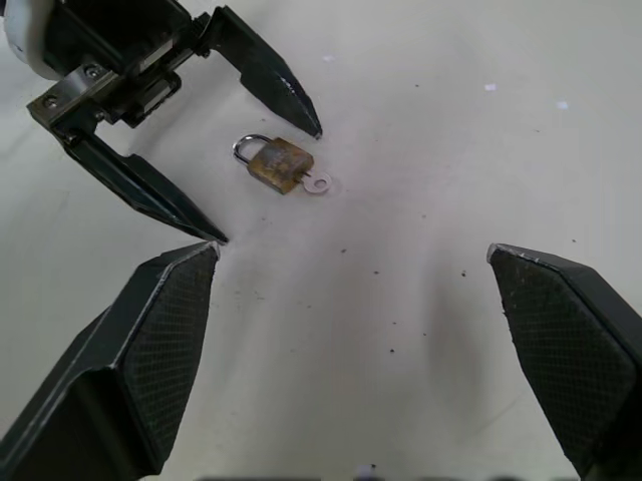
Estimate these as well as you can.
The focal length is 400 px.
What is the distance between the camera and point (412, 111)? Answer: That's 7.8 in.
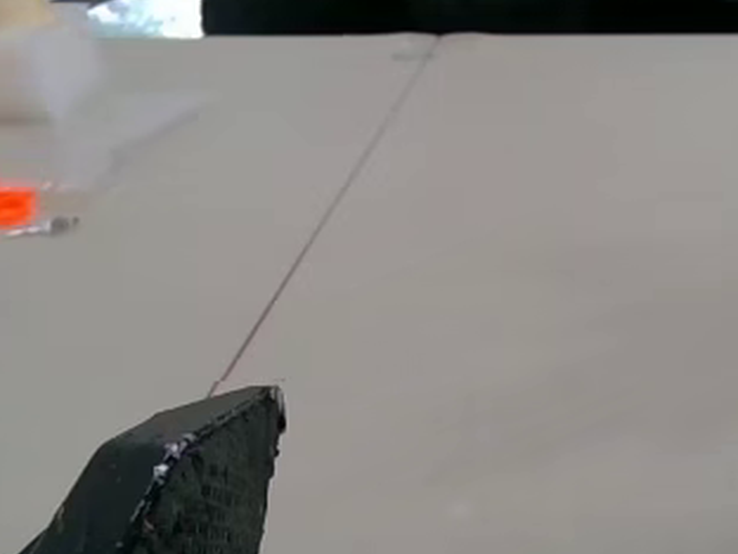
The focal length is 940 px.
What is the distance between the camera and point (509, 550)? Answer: That's 9.8 in.
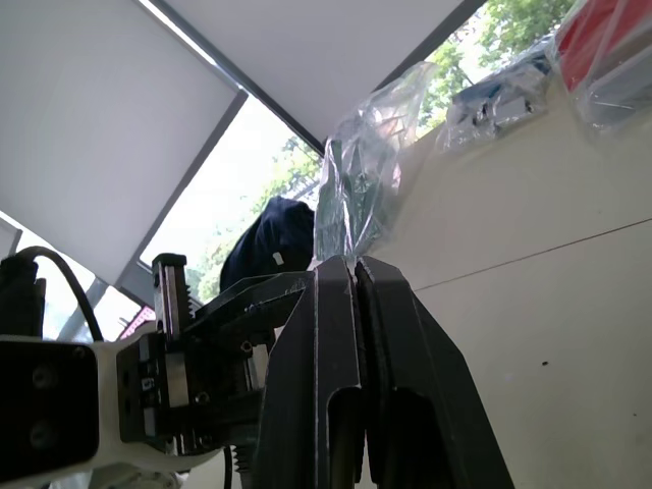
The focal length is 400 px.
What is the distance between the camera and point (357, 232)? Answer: That's 21.9 in.
